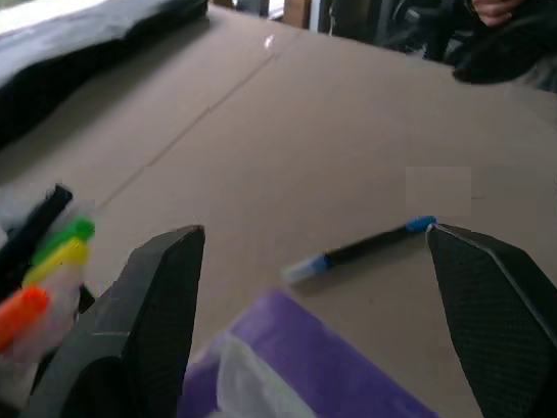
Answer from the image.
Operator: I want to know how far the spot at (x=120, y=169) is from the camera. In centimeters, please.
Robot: 34.8 centimeters
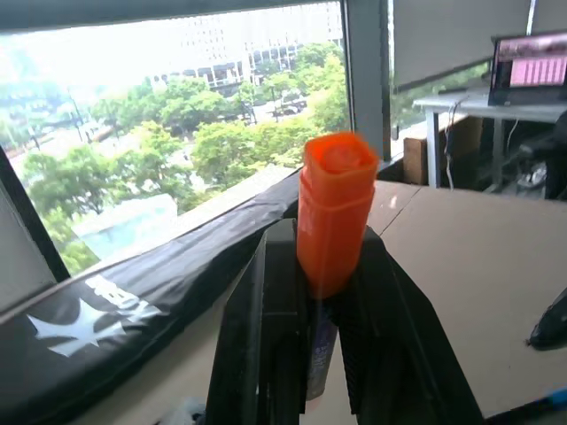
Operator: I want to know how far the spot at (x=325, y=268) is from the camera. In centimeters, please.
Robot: 6.6 centimeters
